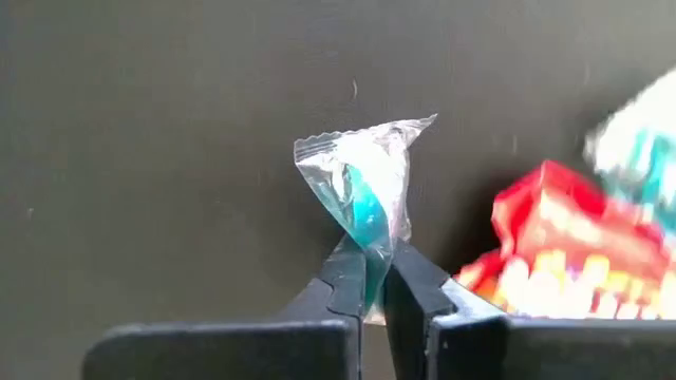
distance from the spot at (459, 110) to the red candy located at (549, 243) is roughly 4.6 cm
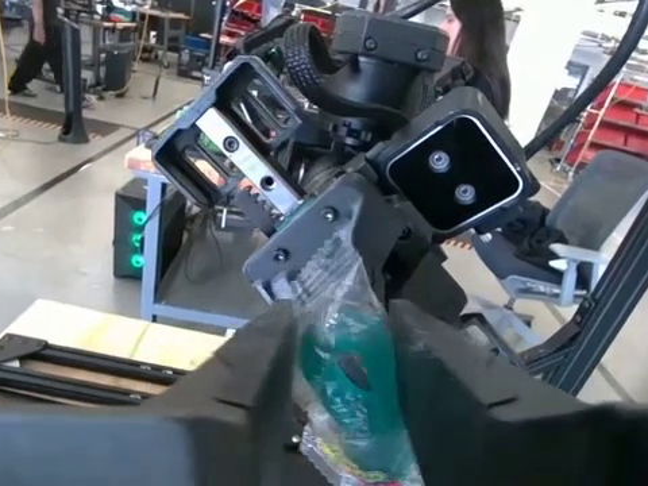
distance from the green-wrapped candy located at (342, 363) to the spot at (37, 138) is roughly 442.3 cm
